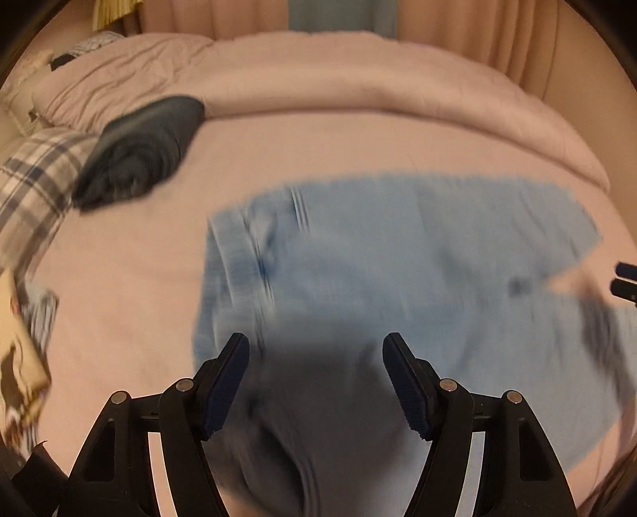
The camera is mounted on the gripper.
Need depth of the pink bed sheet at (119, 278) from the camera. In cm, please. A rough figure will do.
20 cm
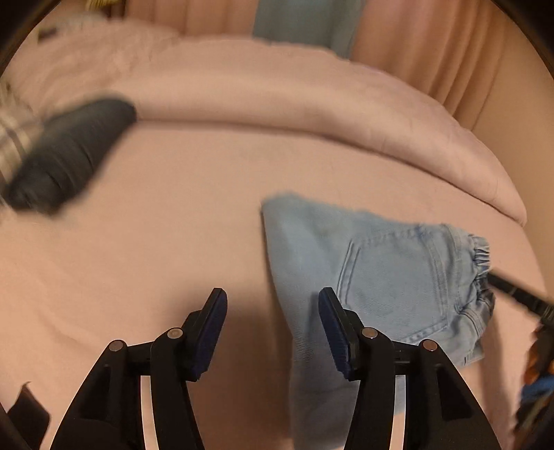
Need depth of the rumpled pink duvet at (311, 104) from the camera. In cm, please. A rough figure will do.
30 cm
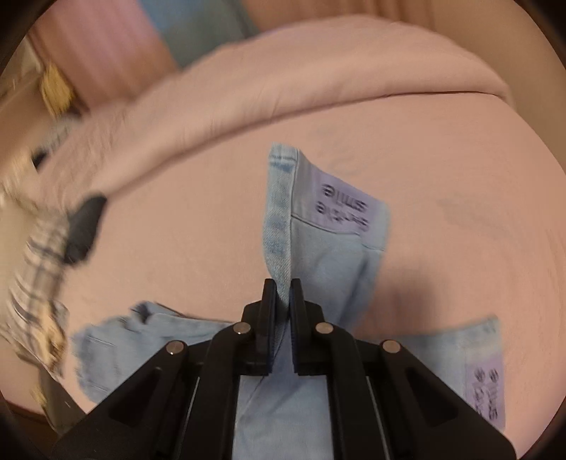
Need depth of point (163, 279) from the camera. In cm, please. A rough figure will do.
29 cm
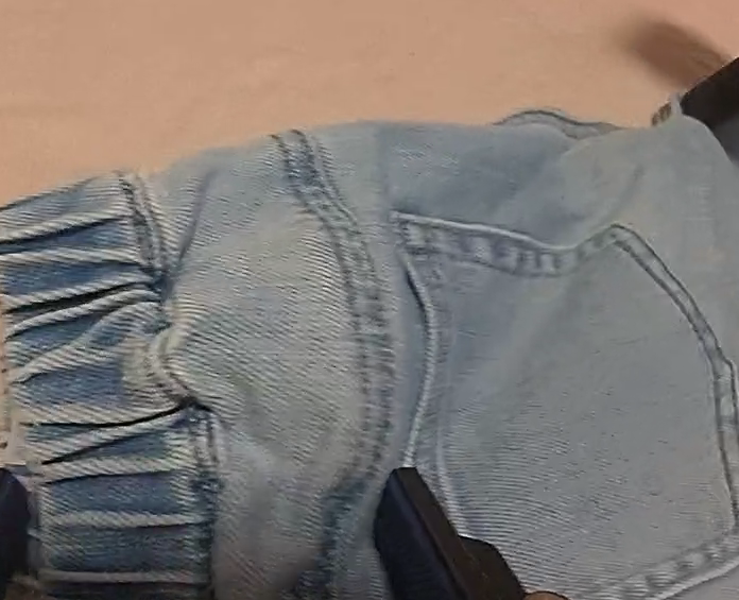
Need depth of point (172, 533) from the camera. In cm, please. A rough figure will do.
10 cm
